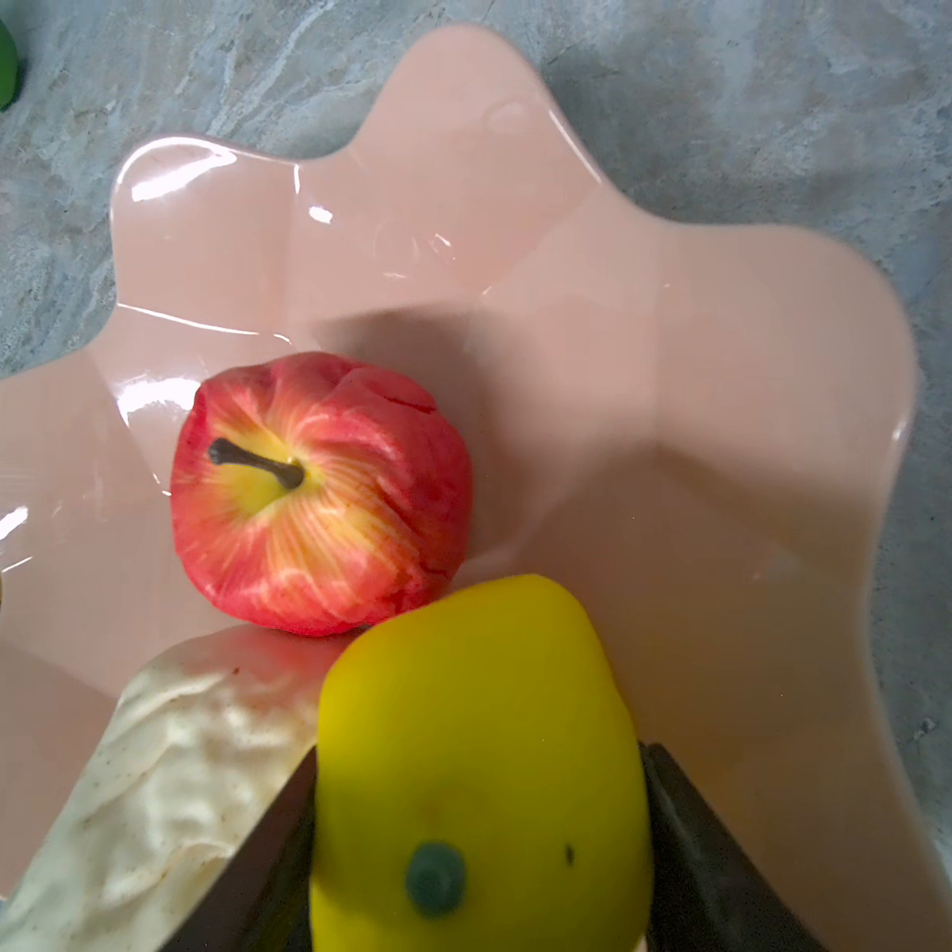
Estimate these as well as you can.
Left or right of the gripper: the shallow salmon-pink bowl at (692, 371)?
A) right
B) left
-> A) right
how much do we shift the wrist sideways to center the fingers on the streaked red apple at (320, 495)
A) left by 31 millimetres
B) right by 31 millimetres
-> A) left by 31 millimetres
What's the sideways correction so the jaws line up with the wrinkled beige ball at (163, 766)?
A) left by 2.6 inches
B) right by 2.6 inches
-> A) left by 2.6 inches
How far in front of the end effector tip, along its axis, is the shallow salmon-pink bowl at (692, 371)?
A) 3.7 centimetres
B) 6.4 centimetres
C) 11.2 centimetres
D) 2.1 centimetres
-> A) 3.7 centimetres
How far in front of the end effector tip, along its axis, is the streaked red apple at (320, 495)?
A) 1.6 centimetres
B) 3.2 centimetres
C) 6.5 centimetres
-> B) 3.2 centimetres
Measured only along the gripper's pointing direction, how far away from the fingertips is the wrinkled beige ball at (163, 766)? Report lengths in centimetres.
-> 1.3 centimetres
